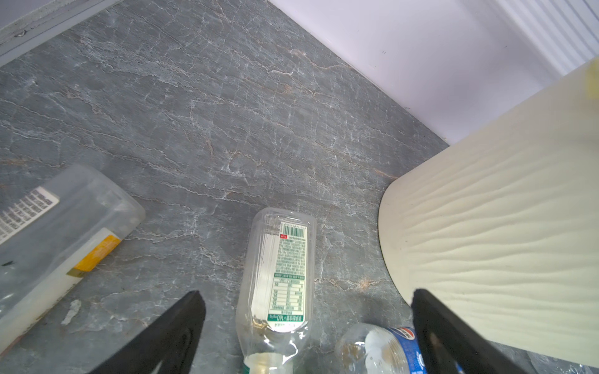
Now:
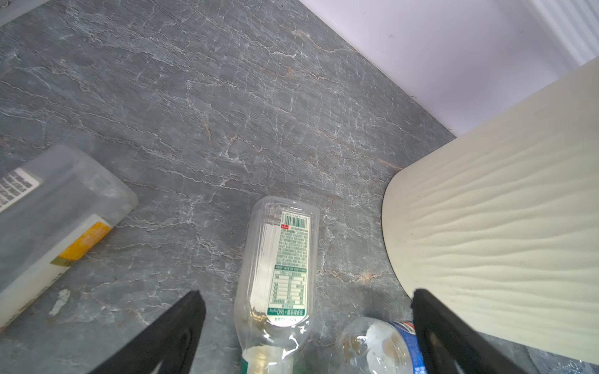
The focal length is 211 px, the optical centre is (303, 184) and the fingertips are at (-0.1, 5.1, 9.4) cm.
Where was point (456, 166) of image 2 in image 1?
[446, 175]
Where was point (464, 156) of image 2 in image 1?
[455, 164]
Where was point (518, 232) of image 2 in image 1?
[504, 237]
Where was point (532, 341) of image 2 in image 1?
[528, 345]
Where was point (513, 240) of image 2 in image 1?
[499, 245]
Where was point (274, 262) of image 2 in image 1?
[273, 270]
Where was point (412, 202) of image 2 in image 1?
[406, 210]
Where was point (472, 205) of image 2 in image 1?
[461, 212]
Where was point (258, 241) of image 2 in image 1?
[258, 250]
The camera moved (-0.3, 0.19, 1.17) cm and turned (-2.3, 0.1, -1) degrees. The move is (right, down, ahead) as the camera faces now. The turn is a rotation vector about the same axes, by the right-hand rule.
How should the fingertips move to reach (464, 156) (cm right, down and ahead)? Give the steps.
Same point in image 1: (455, 164)
Lens distortion: small, but non-square pixels can throw off triangulation
Depth ~ 21.6 cm
Right of the camera ~ 16.5 cm
Down from the camera ~ -2.7 cm
Offset = (right, down, depth) - fingertips = (16.5, -2.7, 21.6) - (-0.1, 5.1, 9.4) = (16.6, -7.8, 12.2) cm
Would the fingertips close on that exact spot? no
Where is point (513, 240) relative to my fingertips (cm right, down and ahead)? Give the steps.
Same point in image 1: (499, 245)
Lens distortion: small
With the camera's turn undone = (499, 245) rotated by (2.3, -0.1, 1) degrees = (495, 239)
Parallax in x = 495 - 513 = -18 px
Pixels from centre = 495 - 303 = 192 px
Depth = (focal length * move right - pixels from centre * move ahead) / parallax = (211 * (-0.3) - 192 * 1.17) / (-18) = (-63.3 - 224.64) / (-18) = -287.94 / (-18) = 16.0 cm
Right of the camera ~ 16.0 cm
Down from the camera ~ 4.0 cm
Offset = (right, down, depth) - fingertips = (16.0, 4.0, 16.0) - (-0.1, 5.1, 9.4) = (16.1, -1.1, 6.6) cm
Would the fingertips close on that exact spot? no
